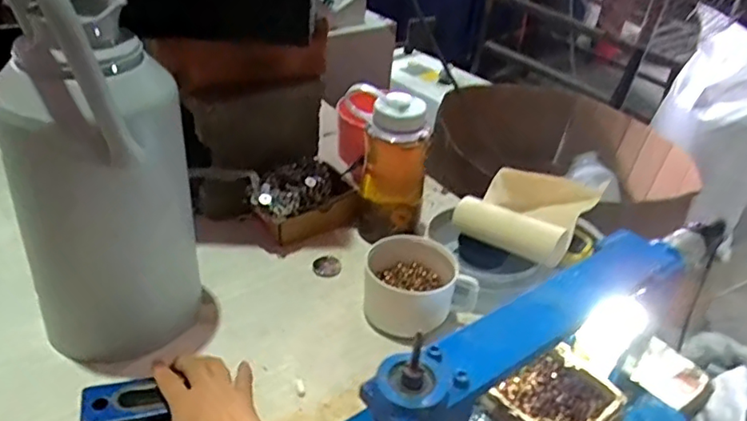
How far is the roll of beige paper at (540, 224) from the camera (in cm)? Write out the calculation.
Opposite edges: (460, 200), (570, 244)
Real size ~ 16.0 cm
Size in the image = sqrt((570 - 460)**2 + (244 - 200)**2) = 118 px
Focal length ~ 590 px
Depth = focal length * real size / size in the image = 590 * 16.0 / 118 = 80.0 cm
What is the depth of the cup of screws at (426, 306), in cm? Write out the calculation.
Opposite edges: (364, 288), (479, 288)
Real size ~ 14.2 cm
Size in the image = 479 - 364 = 115 px
Depth = focal length * real size / size in the image = 590 * 14.2 / 115 = 72.9 cm
